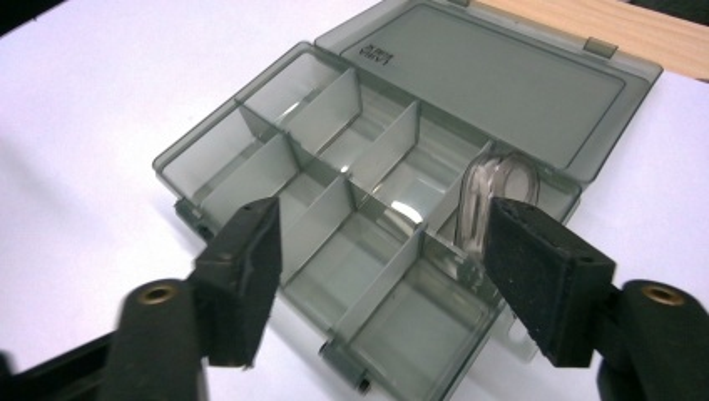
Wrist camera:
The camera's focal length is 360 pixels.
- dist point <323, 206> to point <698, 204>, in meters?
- 0.211 meters
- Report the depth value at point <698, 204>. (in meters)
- 0.205 meters
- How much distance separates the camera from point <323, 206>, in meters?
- 0.192 meters
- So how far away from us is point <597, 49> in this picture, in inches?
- 10.1 inches
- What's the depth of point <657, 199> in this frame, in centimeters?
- 20.9 centimeters
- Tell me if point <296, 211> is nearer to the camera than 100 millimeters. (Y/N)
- N
